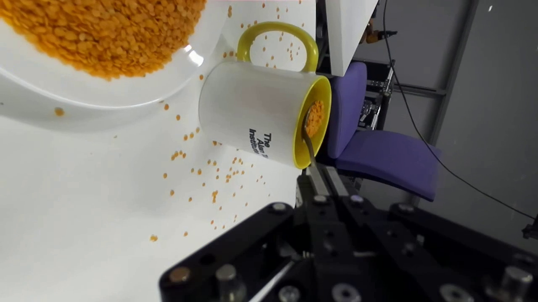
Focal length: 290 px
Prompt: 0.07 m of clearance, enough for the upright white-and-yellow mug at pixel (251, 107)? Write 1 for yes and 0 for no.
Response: 0

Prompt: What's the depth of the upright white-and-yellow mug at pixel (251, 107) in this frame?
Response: ~9.0 in

